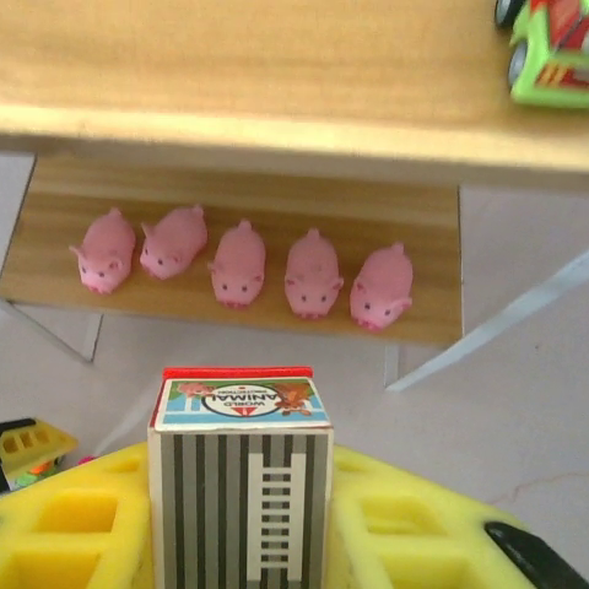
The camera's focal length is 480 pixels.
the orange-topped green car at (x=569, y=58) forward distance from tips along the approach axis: 59 millimeters
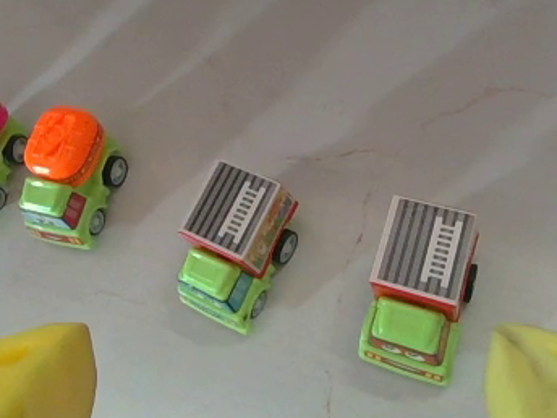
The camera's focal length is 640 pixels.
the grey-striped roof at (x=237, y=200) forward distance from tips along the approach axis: 108 millimeters
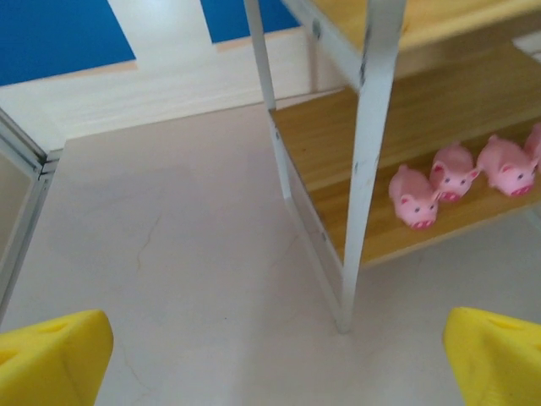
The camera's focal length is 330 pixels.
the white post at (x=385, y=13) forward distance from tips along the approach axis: 41 millimeters
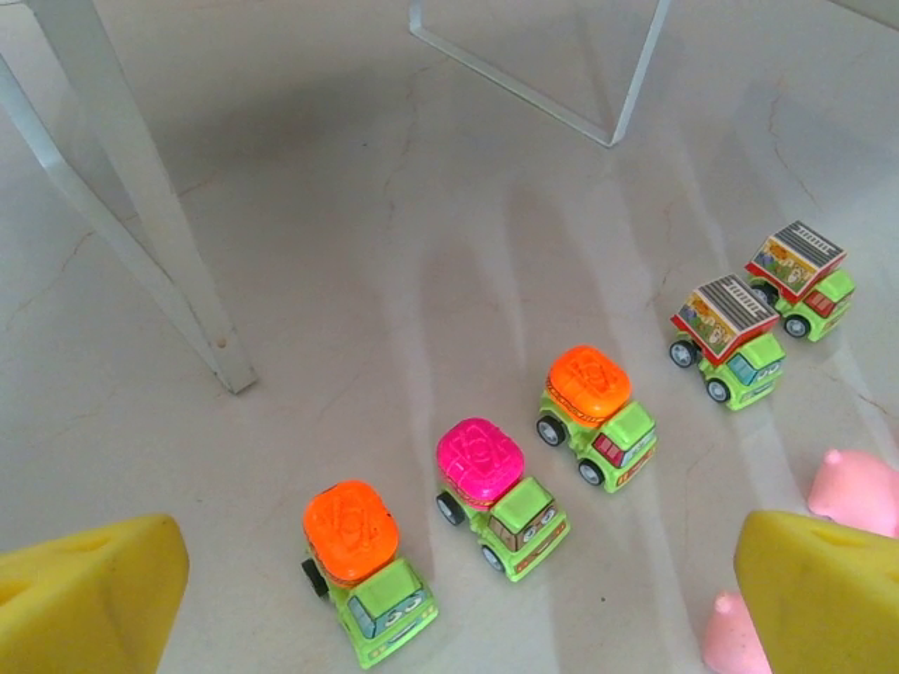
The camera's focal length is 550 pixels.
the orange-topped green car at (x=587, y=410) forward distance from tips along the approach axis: 103 millimeters
